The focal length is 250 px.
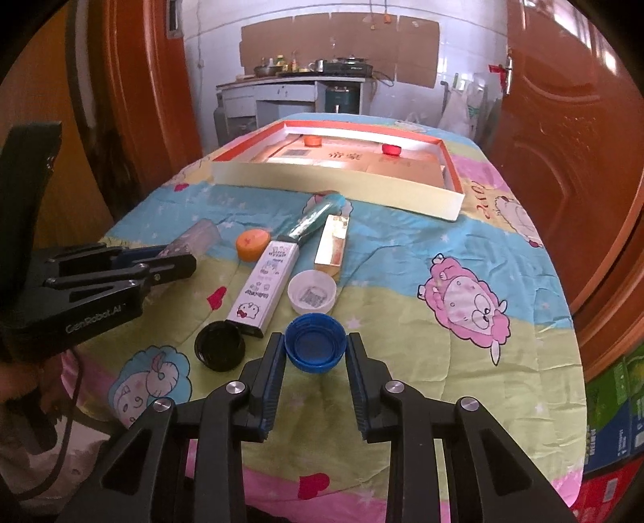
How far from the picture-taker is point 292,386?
125 millimetres

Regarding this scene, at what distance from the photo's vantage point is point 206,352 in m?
0.127

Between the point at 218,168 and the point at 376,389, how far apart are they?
11.78 inches

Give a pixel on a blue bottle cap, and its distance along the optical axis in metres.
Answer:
[315, 347], 0.125 metres

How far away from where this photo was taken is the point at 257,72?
141.6cm

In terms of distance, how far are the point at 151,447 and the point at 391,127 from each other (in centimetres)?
65.4

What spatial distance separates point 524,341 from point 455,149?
0.459 meters

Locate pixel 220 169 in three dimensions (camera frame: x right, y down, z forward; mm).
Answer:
(-121, -133, 274)

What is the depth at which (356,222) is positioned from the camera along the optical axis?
0.735ft

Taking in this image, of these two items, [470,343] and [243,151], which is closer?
[470,343]

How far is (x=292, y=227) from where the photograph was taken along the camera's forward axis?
0.679ft

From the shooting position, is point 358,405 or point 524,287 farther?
point 524,287

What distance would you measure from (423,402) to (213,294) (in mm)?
154

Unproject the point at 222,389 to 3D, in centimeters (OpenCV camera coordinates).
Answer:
(-3.3, 3.9, 7.4)

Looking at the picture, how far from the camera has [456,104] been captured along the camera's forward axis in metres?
1.064

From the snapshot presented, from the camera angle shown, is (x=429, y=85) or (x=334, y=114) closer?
(x=334, y=114)

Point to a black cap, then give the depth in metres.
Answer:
(220, 345), 0.132 metres

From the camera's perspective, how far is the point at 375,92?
159.5cm

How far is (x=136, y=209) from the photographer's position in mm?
267
